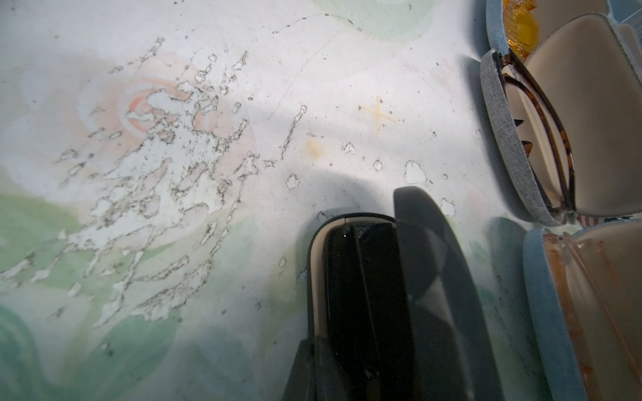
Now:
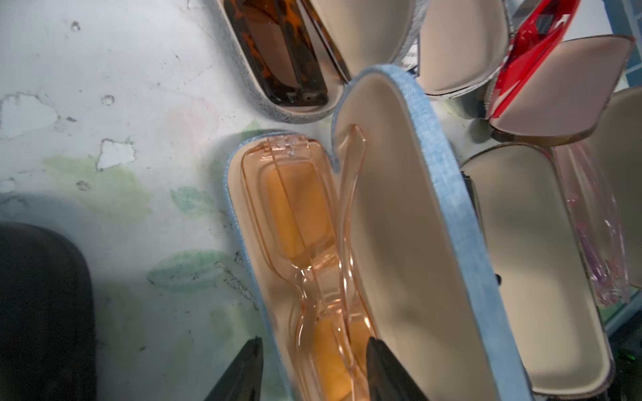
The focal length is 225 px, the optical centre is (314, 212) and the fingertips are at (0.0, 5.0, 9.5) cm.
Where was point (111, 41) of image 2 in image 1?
[446, 146]
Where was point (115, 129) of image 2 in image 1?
[447, 194]
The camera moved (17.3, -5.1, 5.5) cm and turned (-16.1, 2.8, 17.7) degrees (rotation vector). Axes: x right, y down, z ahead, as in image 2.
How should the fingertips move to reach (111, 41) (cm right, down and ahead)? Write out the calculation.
Same point in image 1: (446, 146)
Lens distortion: small
With the camera's turn undone = (446, 146) rotated by (16.1, -2.8, -17.7) degrees = (412, 30)
Disparity in x = 412 − 111 = 301 px
Pixels from centre = 412 − 314 = 98 px
Depth = (focal length × move right − pixels from centre × move ahead) ÷ disparity = (225 × 17.3 − 98 × 5.5) ÷ 301 = (3892.5 − 539) ÷ 301 = 3353.5 ÷ 301 = 11.1 cm
Right of the camera ≈ -10.0 cm
Down from the camera ≈ -7.9 cm
Offset = (right, down, depth) − fingertips = (-10.0, -7.9, 11.1) − (0.0, 5.0, 9.5) = (-10.0, -12.9, 1.6) cm
Between the fingers? no
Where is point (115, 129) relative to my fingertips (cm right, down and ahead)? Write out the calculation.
Same point in image 1: (447, 194)
Lens distortion: small
With the camera's turn undone = (447, 194) rotated by (16.1, -2.8, -17.7) degrees = (421, 88)
Disparity in x = 421 − 115 = 306 px
Pixels from centre = 421 − 314 = 107 px
Depth = (focal length × move right − pixels from centre × move ahead) ÷ disparity = (225 × 17.3 − 107 × 5.5) ÷ 306 = (3892.5 − 588.5) ÷ 306 = 3304 ÷ 306 = 10.8 cm
Right of the camera ≈ -9.5 cm
Down from the camera ≈ -3.7 cm
Offset = (right, down, depth) − fingertips = (-9.5, -3.7, 10.8) − (0.0, 5.0, 9.5) = (-9.5, -8.7, 1.3) cm
Between the fingers? no
